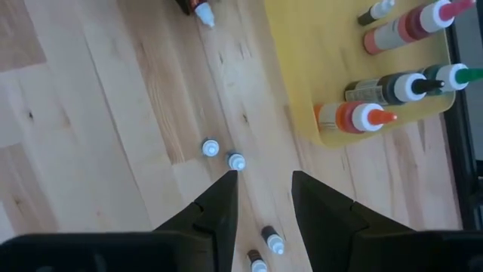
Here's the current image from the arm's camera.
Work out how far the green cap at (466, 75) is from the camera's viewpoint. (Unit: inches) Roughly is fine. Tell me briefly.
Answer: From the lens, the green cap at (466, 75) is about 10 in away.
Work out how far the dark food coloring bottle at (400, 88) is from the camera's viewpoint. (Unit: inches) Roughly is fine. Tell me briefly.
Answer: From the lens, the dark food coloring bottle at (400, 88) is about 10 in away.
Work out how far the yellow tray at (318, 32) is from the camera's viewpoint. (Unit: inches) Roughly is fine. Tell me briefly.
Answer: From the lens, the yellow tray at (318, 32) is about 12 in away.
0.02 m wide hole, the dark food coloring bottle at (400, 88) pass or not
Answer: no
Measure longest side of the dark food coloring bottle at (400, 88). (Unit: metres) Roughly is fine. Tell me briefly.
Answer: The longest side of the dark food coloring bottle at (400, 88) is approximately 0.10 m.
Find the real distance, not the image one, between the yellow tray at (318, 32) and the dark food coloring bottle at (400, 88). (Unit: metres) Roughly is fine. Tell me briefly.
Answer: The yellow tray at (318, 32) and the dark food coloring bottle at (400, 88) are 0.13 m apart.
